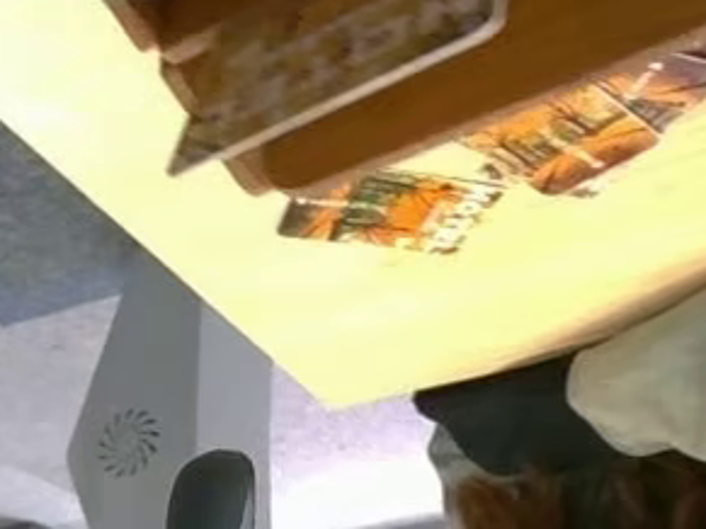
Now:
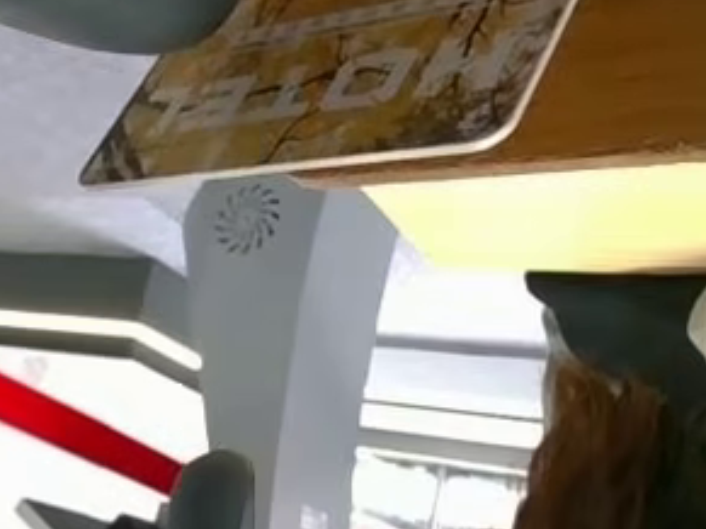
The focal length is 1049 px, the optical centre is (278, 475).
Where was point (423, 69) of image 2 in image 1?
[417, 20]
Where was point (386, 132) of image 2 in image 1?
[410, 53]
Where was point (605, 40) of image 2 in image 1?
[507, 27]
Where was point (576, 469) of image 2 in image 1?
out of view
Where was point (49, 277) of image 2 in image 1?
out of view
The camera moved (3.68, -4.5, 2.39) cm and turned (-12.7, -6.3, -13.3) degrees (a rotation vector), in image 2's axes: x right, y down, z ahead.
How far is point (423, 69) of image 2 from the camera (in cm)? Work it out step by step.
Same point in image 1: (417, 20)
Lens distortion: small
With the camera's turn undone = (417, 20) rotated by (12.7, 6.3, 13.3) degrees = (712, -239)
Disparity in y = -239 - 69 = -308 px
Pixels from centre = -239 - 475 = -714 px
Depth = (focal length * move down - pixels from centre * move ahead) / disparity = (1049 * (-4.5) - (-714) * 2.39) / (-308) = (-4720.5 - (-1706.46)) / (-308) = -3014.04 / (-308) = 9.8 cm
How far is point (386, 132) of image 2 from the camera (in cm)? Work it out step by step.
Same point in image 1: (410, 53)
Lens distortion: small
With the camera's turn undone = (410, 53) rotated by (12.7, 6.3, 13.3) degrees = (692, -198)
Disparity in y = -198 - 132 = -330 px
Pixels from centre = -198 - 475 = -673 px
Depth = (focal length * move down - pixels from centre * move ahead) / disparity = (1049 * (-4.5) - (-673) * 2.39) / (-330) = (-4720.5 - (-1608.47)) / (-330) = -3112.03 / (-330) = 9.4 cm
